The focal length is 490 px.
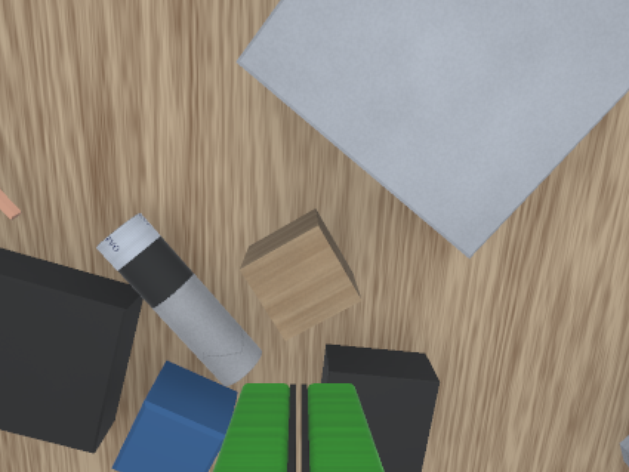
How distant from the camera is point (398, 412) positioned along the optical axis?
16.7cm

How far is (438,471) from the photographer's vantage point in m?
0.199

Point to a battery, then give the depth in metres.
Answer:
[181, 299], 0.160 metres

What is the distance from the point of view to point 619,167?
0.560 ft

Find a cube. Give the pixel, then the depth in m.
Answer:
(178,431), 0.157 m

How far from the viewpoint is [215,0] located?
0.509 ft

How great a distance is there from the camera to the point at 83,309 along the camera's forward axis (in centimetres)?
15.6

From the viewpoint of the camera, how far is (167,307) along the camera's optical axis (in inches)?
6.28

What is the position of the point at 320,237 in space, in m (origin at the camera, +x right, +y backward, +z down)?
(0.002, -0.146, 0.001)

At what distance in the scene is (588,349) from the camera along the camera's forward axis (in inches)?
7.36

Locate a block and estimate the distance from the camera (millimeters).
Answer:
(299, 275), 148 millimeters

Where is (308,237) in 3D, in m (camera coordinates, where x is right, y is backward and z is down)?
(-0.002, -0.146, 0.001)

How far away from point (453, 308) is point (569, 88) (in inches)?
3.37

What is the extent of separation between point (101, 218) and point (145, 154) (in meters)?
0.028

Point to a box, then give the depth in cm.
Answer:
(466, 46), 12.2 cm

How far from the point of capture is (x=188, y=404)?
0.165 m
